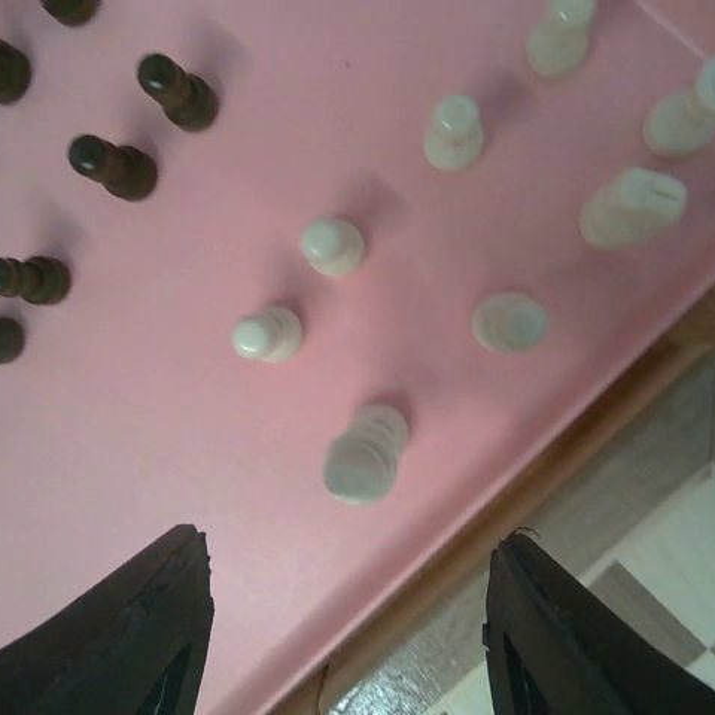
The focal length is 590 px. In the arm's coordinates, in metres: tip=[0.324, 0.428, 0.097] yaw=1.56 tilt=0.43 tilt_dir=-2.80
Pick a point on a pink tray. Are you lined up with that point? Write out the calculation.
Pink tray: pixel (130, 428)
Spot straight below the gripper: (376, 510)
Offset right in the picture: about -0.084 m
Offset up in the picture: about 0.006 m
Picture right, in the arm's axes = (cos(yaw), sin(yaw)) = (cos(1.56), sin(1.56)) = (0.011, 1.000)
Picture up, in the arm's axes = (-sin(yaw), cos(yaw)) = (-1.000, 0.011)
Move = offset right * picture right + offset up * picture up = -0.084 * (0.011, 1.000) + 0.006 * (-1.000, 0.011) = (-0.007, -0.084) m
Target = tip + move = (0.324, 0.428) + (-0.007, -0.084) = (0.317, 0.344) m
Distance to move = sqrt((-0.007)^2 + (-0.084)^2) = 0.084 m
Lined up (within 0.02 m)? 0.084 >= 0.02, so no
